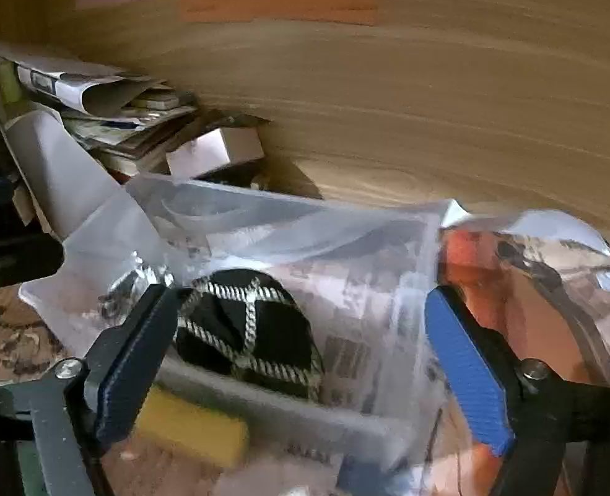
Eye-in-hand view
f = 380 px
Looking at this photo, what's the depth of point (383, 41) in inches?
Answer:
11.1 inches.
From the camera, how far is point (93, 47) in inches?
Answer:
15.2 inches.
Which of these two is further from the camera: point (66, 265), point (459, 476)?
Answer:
Point (66, 265).
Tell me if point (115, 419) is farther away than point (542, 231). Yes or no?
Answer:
No.
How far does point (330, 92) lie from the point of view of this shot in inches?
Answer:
13.0 inches.
